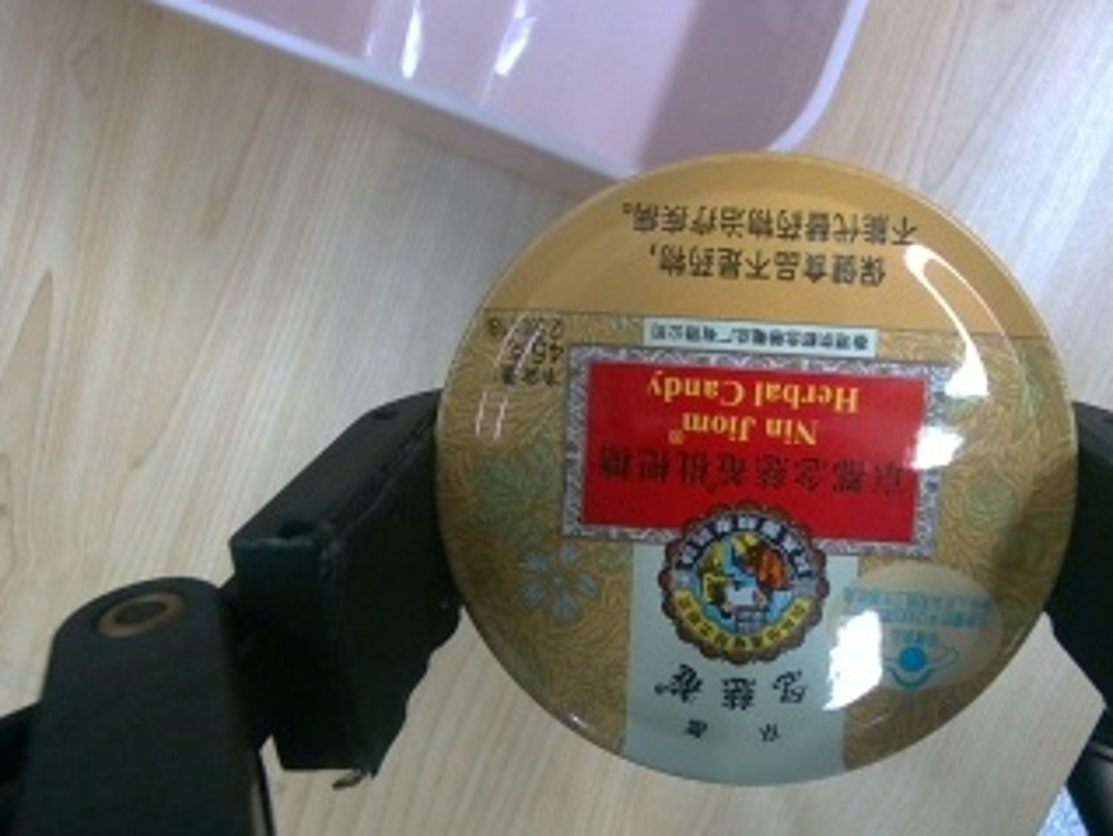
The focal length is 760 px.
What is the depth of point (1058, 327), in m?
0.243
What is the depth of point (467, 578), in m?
0.086
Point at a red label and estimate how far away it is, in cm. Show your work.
Location: (708, 435)
Edge pixels: (584, 442), (913, 460)
Size in pixels = sqrt((913 - 584)**2 + (460 - 442)**2) = 329 px
True size ~ 3.5 cm
Distance = focal length * true size / size in pixels = 760 * 3.5 / 329 = 8.1 cm
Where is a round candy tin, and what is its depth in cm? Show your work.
Location: (757, 431)
Edge pixels: (439, 468), (1072, 468)
Size in pixels = 1072 - 439 = 633 px
True size ~ 6.9 cm
Distance = focal length * true size / size in pixels = 760 * 6.9 / 633 = 8.3 cm
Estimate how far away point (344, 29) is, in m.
0.246
